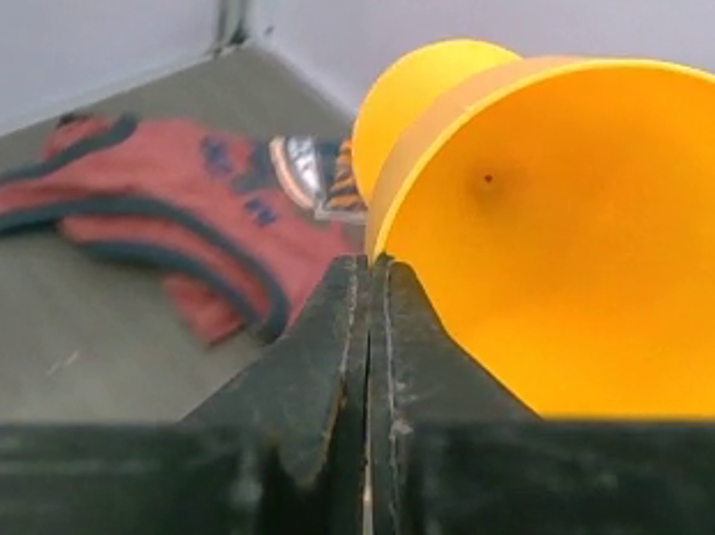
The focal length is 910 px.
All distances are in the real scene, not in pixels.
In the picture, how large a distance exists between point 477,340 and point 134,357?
0.519 m

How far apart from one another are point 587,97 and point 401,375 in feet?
0.351

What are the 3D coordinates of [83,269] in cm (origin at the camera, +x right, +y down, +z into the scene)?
(-21.8, 0.1, 73.0)

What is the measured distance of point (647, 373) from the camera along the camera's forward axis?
7.28 inches

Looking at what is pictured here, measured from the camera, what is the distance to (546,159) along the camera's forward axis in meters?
0.208

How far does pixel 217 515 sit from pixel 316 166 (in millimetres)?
803

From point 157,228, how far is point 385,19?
0.310 meters

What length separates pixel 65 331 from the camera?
68.9 cm

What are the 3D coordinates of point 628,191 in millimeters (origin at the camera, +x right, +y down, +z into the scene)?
(59, -17, 194)

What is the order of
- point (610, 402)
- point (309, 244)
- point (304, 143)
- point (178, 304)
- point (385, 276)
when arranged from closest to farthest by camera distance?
point (385, 276) < point (610, 402) < point (178, 304) < point (309, 244) < point (304, 143)

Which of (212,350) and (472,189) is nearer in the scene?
(472,189)

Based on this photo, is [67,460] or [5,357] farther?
[5,357]

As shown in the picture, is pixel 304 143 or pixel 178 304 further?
pixel 304 143

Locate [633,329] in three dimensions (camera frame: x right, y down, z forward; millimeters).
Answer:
(59, 13, 193)

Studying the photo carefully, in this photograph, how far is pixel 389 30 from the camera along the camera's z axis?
85.8 centimetres

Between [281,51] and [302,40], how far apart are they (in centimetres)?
3.6

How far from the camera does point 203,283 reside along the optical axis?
0.715 meters

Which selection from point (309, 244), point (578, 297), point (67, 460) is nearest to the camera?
point (67, 460)

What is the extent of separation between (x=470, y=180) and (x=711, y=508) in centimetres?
18.6

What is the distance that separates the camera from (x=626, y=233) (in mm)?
198

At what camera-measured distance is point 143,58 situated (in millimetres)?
957

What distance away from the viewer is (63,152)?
736mm

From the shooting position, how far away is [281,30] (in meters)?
0.974
